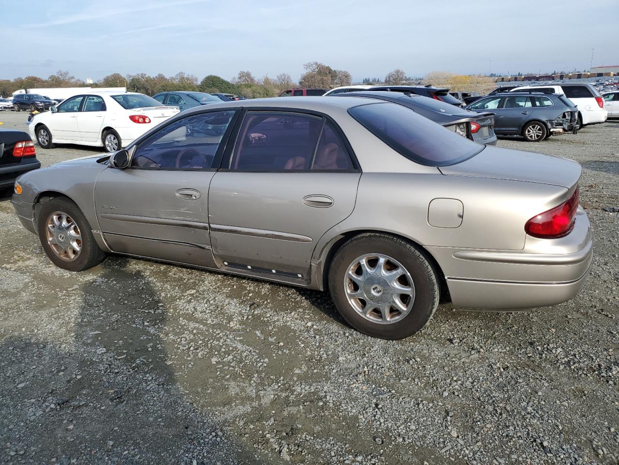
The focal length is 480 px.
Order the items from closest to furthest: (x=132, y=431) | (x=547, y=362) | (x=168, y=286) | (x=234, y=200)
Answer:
1. (x=132, y=431)
2. (x=547, y=362)
3. (x=234, y=200)
4. (x=168, y=286)

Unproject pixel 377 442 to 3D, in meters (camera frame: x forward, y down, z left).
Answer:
(2.34, 1.03, -0.33)

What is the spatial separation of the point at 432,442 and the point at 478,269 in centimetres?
106

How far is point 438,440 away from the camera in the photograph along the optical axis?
2348 millimetres

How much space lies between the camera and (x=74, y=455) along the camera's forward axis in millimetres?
2301

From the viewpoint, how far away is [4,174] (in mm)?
7000

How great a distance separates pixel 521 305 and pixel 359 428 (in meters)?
1.27

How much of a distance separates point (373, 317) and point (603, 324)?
5.38 feet

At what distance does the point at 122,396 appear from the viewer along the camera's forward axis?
2723 millimetres

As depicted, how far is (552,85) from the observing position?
18047 mm

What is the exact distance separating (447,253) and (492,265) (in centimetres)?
26

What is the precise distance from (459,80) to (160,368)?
73930 millimetres

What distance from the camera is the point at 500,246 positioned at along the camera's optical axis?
2793mm

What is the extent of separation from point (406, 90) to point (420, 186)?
1063 centimetres

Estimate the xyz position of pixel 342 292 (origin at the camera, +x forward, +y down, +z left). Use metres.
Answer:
(3.29, 0.41, -0.22)

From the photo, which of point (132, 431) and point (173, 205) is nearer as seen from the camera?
point (132, 431)

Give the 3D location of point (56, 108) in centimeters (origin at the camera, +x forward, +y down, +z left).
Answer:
(1265, -328, 667)

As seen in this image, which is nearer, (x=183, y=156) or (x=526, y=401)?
(x=526, y=401)

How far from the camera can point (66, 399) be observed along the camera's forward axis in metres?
2.70

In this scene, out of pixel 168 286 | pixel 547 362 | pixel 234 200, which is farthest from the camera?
pixel 168 286

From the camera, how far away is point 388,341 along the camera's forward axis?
3.24 metres

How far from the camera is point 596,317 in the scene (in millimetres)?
3467

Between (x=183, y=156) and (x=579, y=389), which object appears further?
(x=183, y=156)
